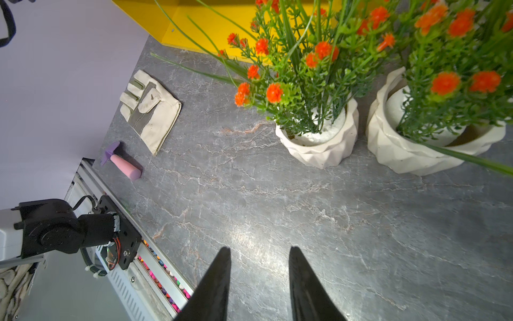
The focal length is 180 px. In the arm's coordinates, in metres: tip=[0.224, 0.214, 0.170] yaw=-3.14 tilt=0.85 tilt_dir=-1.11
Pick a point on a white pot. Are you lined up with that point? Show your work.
White pot: pixel (407, 156)
Spot straight below the gripper: (313, 230)
Offset right in the image ≈ 0.094 m
Offset up in the image ≈ 0.066 m
Image right, in the arm's axes = (cos(yaw), sin(yaw)) = (cos(-3.14), sin(-3.14)) = (-1.000, -0.002)
Image up, in the arm's axes = (-sin(yaw), cos(yaw)) = (0.002, -1.000)
Move = offset right * image right + offset up * image up = 0.094 * (-1.000, -0.002) + 0.066 * (0.002, -1.000) = (-0.094, -0.066) m
Target = tip + move = (0.224, 0.214) + (-0.094, -0.066) = (0.130, 0.148) m
Length of the move = sqrt((-0.094)^2 + (-0.066)^2) = 0.115 m
Lined up (within 0.02 m)? 0.115 >= 0.02, so no
